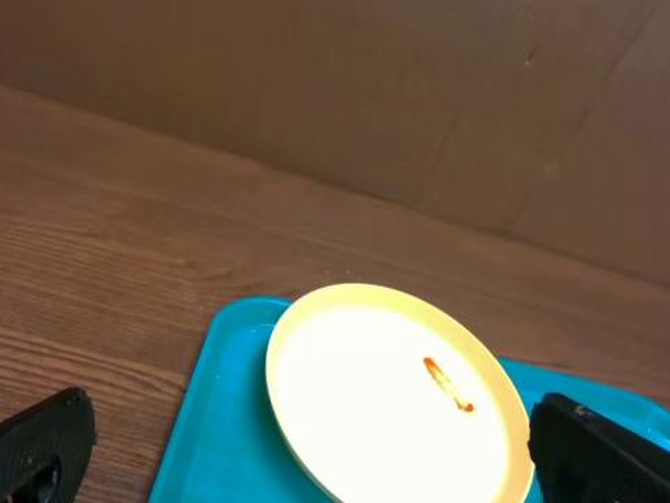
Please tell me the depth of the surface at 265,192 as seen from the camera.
21.2 inches.
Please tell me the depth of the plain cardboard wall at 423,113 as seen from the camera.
22.6 inches.
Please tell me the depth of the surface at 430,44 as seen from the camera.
20.8 inches.
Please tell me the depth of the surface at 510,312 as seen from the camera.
19.4 inches.
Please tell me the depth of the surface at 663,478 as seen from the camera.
2.5 inches.
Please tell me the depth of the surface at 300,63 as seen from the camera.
21.5 inches.
